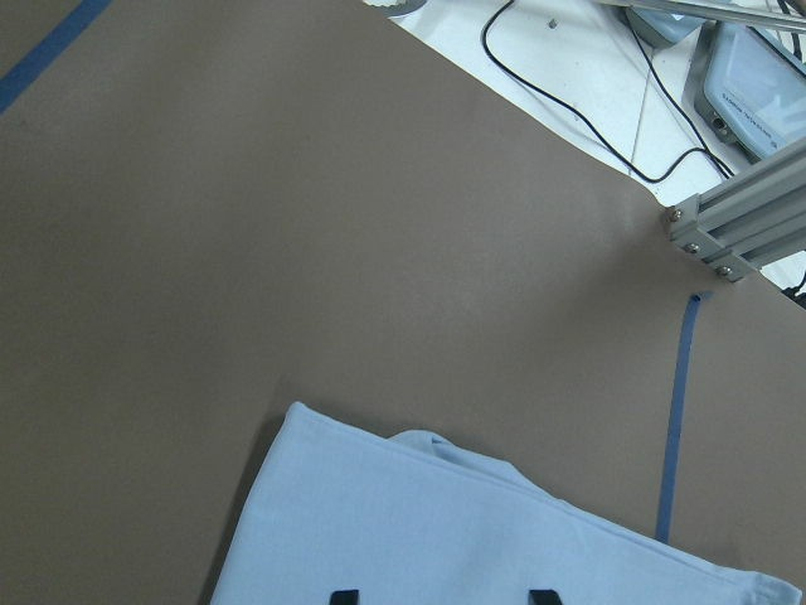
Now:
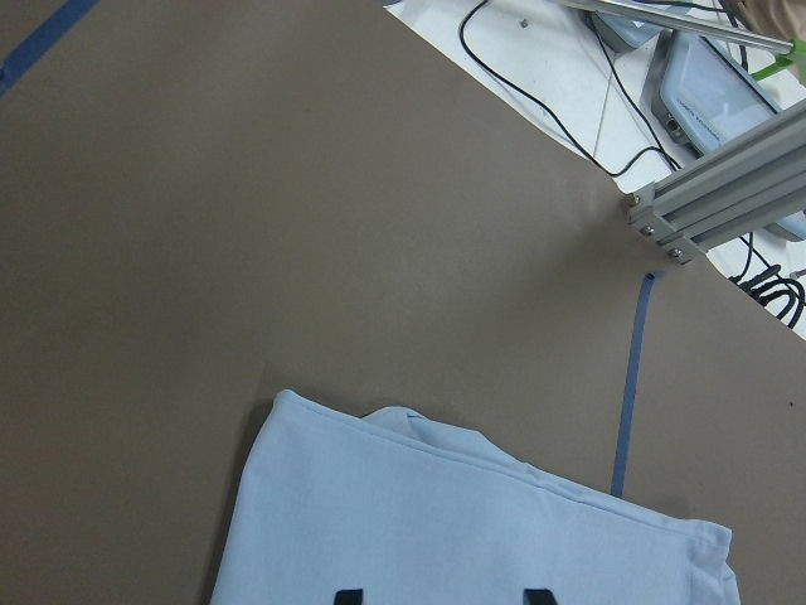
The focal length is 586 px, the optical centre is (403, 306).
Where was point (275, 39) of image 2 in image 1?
[272, 62]
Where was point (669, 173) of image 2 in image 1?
[715, 179]
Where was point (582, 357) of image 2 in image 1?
[619, 393]
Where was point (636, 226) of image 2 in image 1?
[678, 243]
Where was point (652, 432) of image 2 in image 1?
[702, 475]
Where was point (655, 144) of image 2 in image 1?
[700, 145]
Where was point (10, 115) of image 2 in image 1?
out of view
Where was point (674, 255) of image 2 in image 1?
[723, 273]
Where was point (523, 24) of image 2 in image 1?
[551, 25]
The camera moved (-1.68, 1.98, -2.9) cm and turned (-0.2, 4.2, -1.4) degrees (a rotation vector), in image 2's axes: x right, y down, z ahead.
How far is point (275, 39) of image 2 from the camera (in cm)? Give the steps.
In image 1: (272, 62)
Lens distortion: small
Without the rotation = (272, 62) rotated by (0.2, -4.2, 1.4) degrees = (232, 51)
Disparity in x = 232 - 275 = -43 px
Pixels from centre = 232 - 403 = -171 px
Depth = (focal length · move right - pixels from centre · move ahead) / disparity = (586 · (-1.68) - (-171) · (-2.9)) / (-43) = (-984.48 - 495.9) / (-43) = -1480.38 / (-43) = 34.4 cm
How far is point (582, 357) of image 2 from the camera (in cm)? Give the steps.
In image 1: (619, 393)
Lens distortion: small
Without the rotation = (619, 393) rotated by (0.2, -4.2, 1.4) degrees = (569, 393)
Disparity in y = 393 - 357 = 36 px
Pixels from centre = 393 - 306 = 87 px
Depth = (focal length · move down - pixels from centre · move ahead) / disparity = (586 · 1.98 - 87 · (-2.9)) / 36 = (1160.28 - (-252.3)) / 36 = 1412.58 / 36 = 39.2 cm
